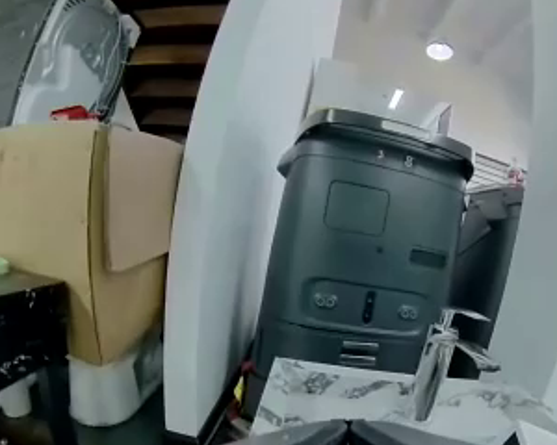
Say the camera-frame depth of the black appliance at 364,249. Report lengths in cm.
Roughly 68.7 centimetres.
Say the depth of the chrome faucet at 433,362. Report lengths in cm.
Roughly 30.1 centimetres.
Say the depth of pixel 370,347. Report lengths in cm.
Roughly 66.4 centimetres.
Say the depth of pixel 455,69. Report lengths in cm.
Roughly 429.0 centimetres.
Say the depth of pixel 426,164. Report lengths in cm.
Roughly 69.2 centimetres.
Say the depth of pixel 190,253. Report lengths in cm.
Roughly 67.1 centimetres.
